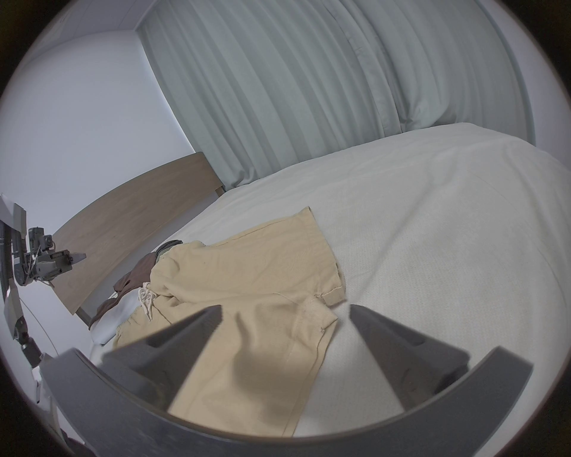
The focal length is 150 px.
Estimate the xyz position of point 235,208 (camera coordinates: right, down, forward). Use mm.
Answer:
(-212, -92, 655)

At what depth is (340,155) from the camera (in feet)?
2.42

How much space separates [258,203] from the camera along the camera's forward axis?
561 mm

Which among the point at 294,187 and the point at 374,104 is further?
the point at 374,104

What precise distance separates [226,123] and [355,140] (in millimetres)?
994

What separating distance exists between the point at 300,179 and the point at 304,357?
0.59 m

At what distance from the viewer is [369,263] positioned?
149mm

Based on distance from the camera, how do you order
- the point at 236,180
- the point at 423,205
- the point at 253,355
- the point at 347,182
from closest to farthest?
the point at 253,355
the point at 423,205
the point at 347,182
the point at 236,180

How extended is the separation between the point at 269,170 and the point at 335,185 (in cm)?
93.0

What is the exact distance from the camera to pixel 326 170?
56.6 centimetres

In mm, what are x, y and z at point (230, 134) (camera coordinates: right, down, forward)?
(-440, -773, 1101)

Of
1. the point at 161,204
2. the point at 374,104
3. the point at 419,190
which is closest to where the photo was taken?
the point at 419,190

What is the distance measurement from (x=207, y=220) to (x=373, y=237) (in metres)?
0.74

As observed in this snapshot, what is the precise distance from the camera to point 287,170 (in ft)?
3.12

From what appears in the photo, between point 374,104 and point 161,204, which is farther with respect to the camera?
point 161,204

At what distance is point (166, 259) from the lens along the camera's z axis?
13.12 inches

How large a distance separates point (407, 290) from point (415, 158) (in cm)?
42.4

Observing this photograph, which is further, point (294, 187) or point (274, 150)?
point (274, 150)

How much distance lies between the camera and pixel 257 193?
0.73 m

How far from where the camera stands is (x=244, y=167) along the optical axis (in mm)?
1252

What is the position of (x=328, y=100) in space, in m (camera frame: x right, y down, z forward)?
(0.271, -0.799, 0.761)

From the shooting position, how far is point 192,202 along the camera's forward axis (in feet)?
3.64

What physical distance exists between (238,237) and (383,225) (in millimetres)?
299
